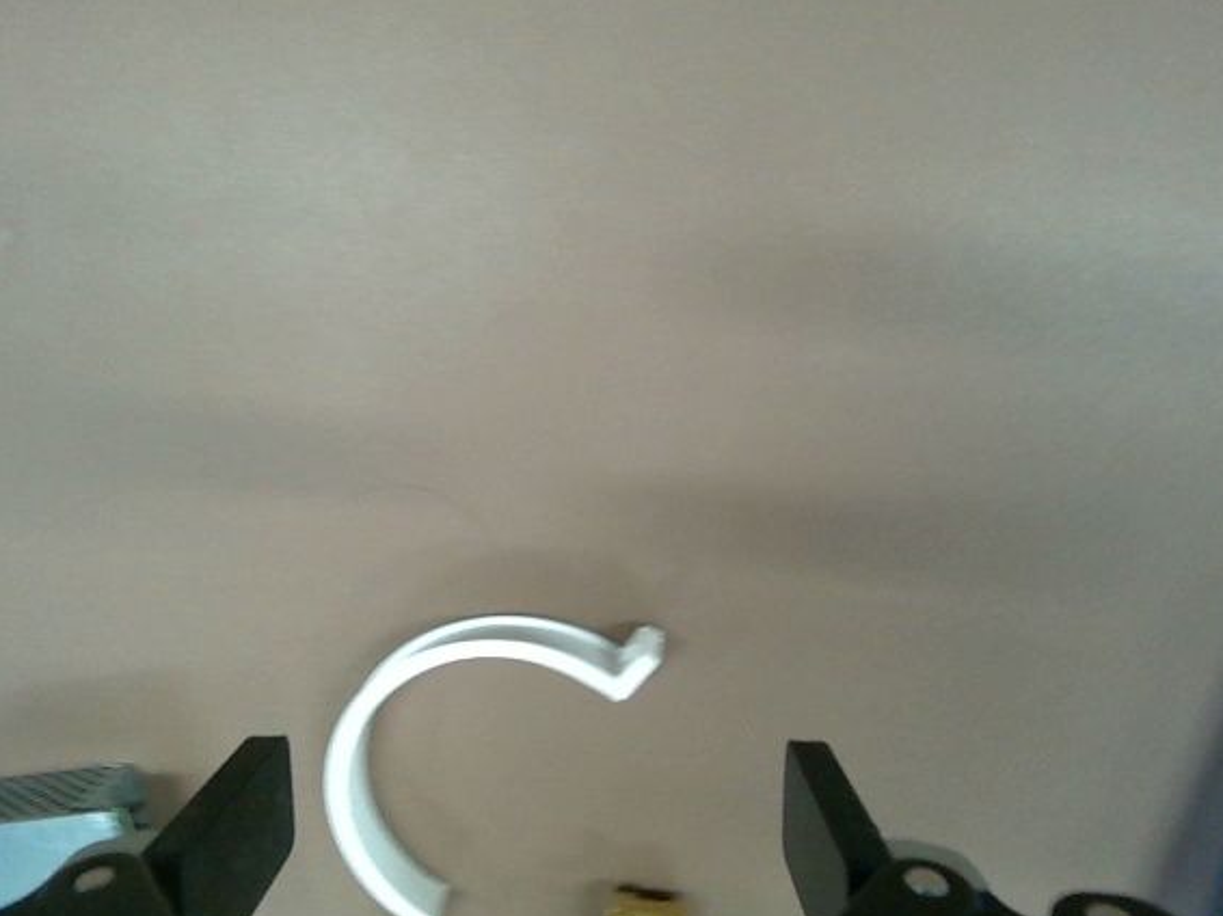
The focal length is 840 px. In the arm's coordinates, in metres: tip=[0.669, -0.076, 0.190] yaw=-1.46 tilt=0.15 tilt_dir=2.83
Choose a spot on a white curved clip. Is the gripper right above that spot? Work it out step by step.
White curved clip: pixel (610, 666)
Spot straight below the gripper: (594, 512)
Error right in the image: about 0.007 m
Error up in the image: about -0.063 m
Image right, in the arm's axes = (cos(yaw), sin(yaw)) = (cos(-1.46), sin(-1.46)) = (0.111, -0.994)
Image up, in the arm's axes = (-sin(yaw), cos(yaw)) = (0.994, 0.111)
Move = error right * image right + error up * image up = 0.007 * (0.111, -0.994) + (-0.063) * (0.994, 0.111) = (-0.062, -0.014) m
Goal = tip + move = (0.669, -0.076) + (-0.062, -0.014) = (0.607, -0.090) m
Distance to move = sqrt((-0.062)^2 + (-0.014)^2) = 0.064 m
Lined up (within 0.02 m)? 0.064 >= 0.02, so no
